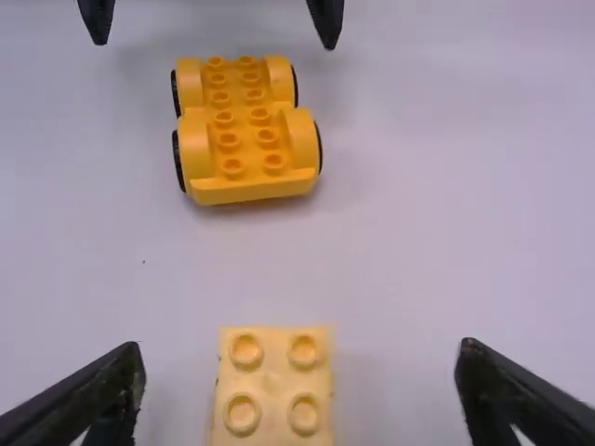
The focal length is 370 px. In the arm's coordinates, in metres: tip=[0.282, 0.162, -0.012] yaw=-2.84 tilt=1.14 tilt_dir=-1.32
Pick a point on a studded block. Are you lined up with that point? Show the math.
Studded block: at (274, 385)
Where the gripper would land, going straight down: (299, 368)
Gap right in the picture ≈ -0.007 m
Gap up in the picture ≈ -0.004 m
Picture right, in the arm's axes = (cos(yaw), sin(yaw)) = (cos(-2.84), sin(-2.84)) = (-0.955, -0.297)
Picture up, in the arm's axes = (-sin(yaw), cos(yaw)) = (0.297, -0.955)
Move = gap right × picture right + gap up × picture up = -0.007 × (-0.955, -0.297) + (-0.004) × (0.297, -0.955) = (0.005, 0.006) m
Target = tip + move = (0.282, 0.162) + (0.005, 0.006) = (0.287, 0.168) m
Length of the move = √(0.005² + 0.006²) = 0.008 m
Lined up (within 0.02 m)? 0.008 < 0.02, so yes
